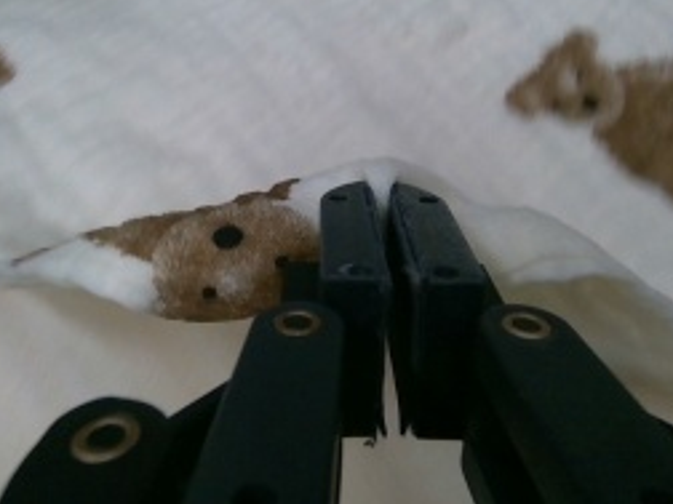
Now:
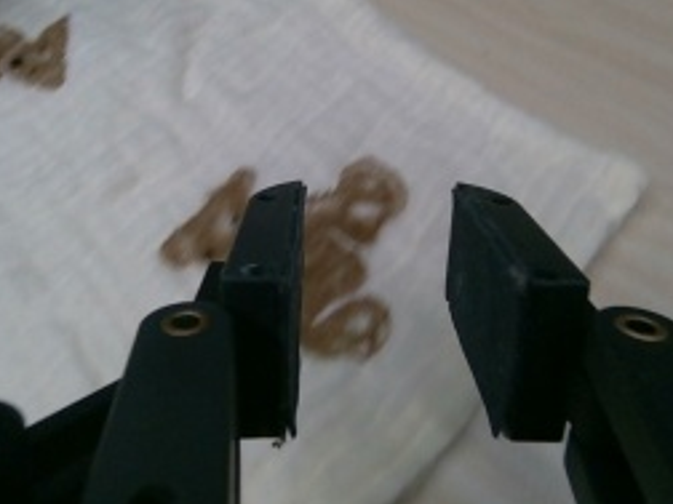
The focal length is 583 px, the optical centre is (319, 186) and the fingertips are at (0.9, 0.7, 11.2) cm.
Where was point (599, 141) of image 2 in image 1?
out of view
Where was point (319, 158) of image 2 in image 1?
[663, 25]
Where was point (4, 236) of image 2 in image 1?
[340, 69]
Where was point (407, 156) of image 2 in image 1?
out of view
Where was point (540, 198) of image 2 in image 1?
out of view
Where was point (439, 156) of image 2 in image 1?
out of view
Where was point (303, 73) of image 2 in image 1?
out of view
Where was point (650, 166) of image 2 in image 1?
out of view
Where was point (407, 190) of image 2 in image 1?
out of view
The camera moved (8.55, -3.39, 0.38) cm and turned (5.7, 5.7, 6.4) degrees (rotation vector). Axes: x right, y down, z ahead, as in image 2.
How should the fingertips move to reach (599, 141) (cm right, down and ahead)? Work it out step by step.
Match in image 1: out of view, so can't triangulate
Depth ≈ 19.3 cm
Right of the camera = (x - centre x) × depth / focal length = (599 - 319) × 19.3 / 583 = 9.3 cm
Down from the camera = (y - centre y) × depth / focal length = (141 - 186) × 19.3 / 583 = -1.5 cm
From the fingertips = (right, down, depth) - fingertips = (9.3, -1.5, 19.3) - (0.9, 0.7, 11.2) = (8.4, -2.2, 8.1) cm
Between the fingers? no
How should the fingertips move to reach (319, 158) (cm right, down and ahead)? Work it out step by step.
Match in image 1: (663, 25)
Lens distortion: small
With the camera's turn undone = (663, 25) rotated by (-5.7, -5.7, -6.4) degrees = (567, 61)
Disparity in x = 567 - 319 = 248 px
Pixels from centre = 567 - 319 = 248 px
Depth = (focal length × move right - pixels from centre × move ahead) / disparity = (583 × 8.55 - 248 × 0.38) / 248 = (4984.65 - 94.24) / 248 = 4890.41 / 248 = 19.7 cm
Right of the camera = (x - centre x) × depth / focal length = (319 - 319) × 19.7 / 583 = 0.0 cm
Down from the camera = (y - centre y) × depth / focal length = (158 - 186) × 19.7 / 583 = -0.9 cm
From the fingertips = (right, down, depth) - fingertips = (0.0, -0.9, 19.7) - (0.9, 0.7, 11.2) = (-0.9, -1.6, 8.5) cm
Between the fingers? no
